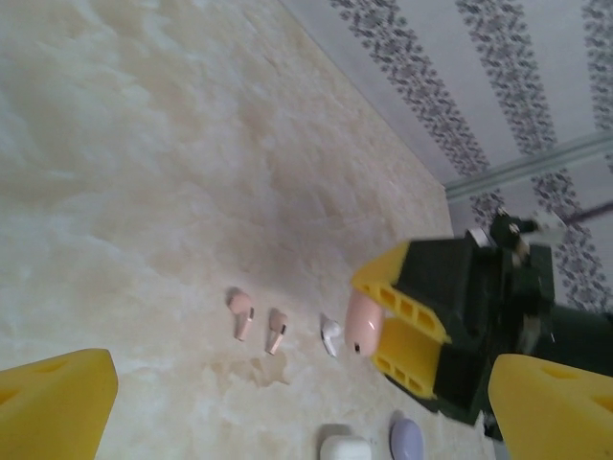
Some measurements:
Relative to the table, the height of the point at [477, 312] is 6.4 inches.
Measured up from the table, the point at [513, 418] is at 7.3 inches.
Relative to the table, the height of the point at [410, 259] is 5.3 inches.
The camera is 8.1 inches above the table.
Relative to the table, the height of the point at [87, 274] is 0.0 inches.
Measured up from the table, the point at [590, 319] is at 8.0 inches.
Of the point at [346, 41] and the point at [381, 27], the point at [381, 27] is higher.
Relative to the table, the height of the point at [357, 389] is 0.0 inches.
